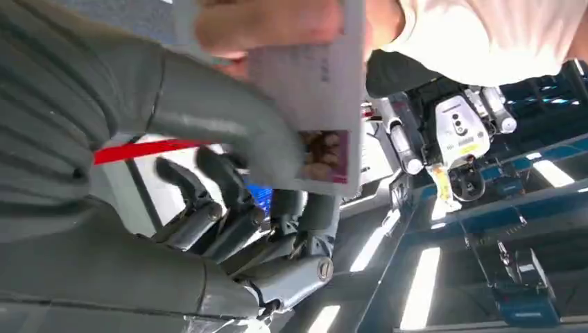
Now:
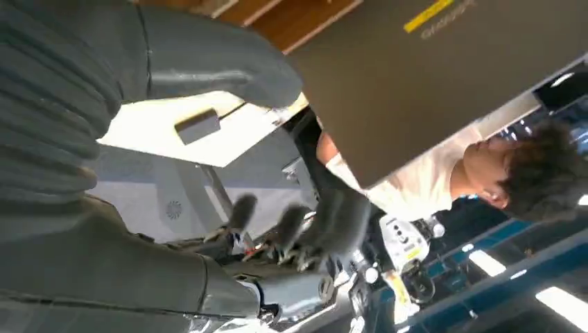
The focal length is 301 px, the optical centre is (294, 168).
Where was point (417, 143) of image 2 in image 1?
out of view
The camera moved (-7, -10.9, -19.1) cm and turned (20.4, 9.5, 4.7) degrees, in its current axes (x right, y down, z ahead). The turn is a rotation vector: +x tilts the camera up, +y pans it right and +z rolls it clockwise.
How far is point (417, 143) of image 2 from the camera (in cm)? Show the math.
Match in image 1: out of view, so can't triangulate
Estimated depth ≈ 30.0 cm
